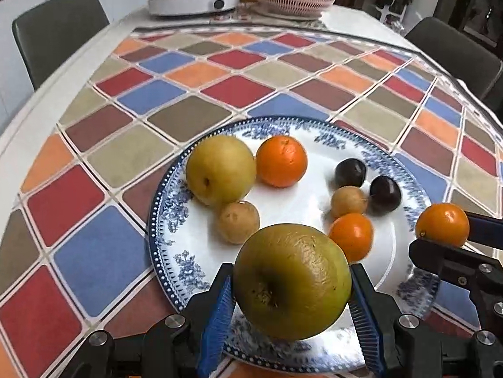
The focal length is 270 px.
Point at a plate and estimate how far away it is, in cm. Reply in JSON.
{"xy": [170, 205], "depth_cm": 17.5}
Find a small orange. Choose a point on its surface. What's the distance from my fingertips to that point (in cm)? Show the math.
Where the fingertips would meet: pixel (290, 271), depth ~ 13.1 cm
Small orange: pixel (351, 237), depth ~ 16.3 cm
Ahead = object depth - fingertip depth = 16.3 - 13.1 = 3.2 cm
Right of the fingertips ~ 3.7 cm
Down from the fingertips ~ -1.2 cm
Total distance = sqrt(ahead**2 + right**2 + down**2) = sqrt(3.2**2 + 3.7**2 + (-1.2)**2) = 5.0 cm
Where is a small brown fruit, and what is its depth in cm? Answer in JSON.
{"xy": [237, 222], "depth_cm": 16.1}
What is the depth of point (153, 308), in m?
0.14
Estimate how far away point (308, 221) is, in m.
0.20
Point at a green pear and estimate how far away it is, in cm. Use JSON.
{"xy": [293, 282], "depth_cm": 8.7}
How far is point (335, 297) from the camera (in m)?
0.09
